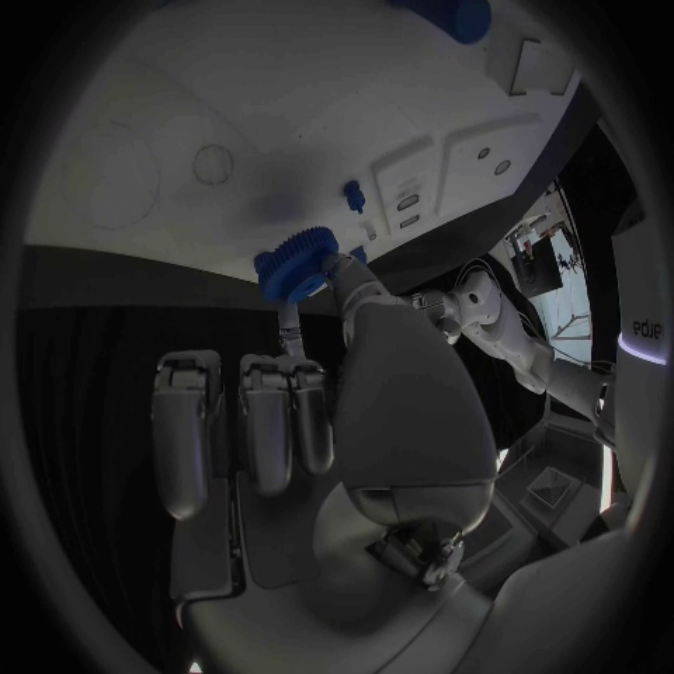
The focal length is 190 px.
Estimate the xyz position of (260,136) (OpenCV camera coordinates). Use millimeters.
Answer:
(-39, -86, 76)

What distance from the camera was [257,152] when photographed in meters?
0.084

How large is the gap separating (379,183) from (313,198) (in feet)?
0.178

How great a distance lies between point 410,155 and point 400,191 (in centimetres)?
3.6

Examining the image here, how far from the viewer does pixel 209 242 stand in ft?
0.418

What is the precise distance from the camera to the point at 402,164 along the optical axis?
0.116m

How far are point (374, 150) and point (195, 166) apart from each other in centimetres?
11.5

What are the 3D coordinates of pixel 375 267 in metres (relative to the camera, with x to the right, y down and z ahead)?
(0.080, -0.101, 0.335)

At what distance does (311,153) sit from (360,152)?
0.116 ft

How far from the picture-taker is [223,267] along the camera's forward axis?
16.7cm

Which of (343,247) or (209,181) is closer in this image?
(209,181)

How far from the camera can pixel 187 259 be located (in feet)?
0.424

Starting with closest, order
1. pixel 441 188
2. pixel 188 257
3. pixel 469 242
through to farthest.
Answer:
pixel 188 257 < pixel 441 188 < pixel 469 242

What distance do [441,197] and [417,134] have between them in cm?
8.9

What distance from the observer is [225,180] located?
0.089 m

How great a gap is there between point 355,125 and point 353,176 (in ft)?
0.130

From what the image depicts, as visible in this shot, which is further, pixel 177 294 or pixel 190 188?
pixel 177 294

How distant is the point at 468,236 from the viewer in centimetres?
32.3

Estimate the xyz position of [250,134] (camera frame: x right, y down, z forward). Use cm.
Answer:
(-4.3, -8.5, 7.2)

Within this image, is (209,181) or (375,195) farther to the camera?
(375,195)

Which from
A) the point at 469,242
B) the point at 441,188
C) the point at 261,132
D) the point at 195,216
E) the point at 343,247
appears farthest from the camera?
the point at 469,242

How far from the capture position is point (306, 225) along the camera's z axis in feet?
0.536

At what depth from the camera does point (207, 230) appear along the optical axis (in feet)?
0.381
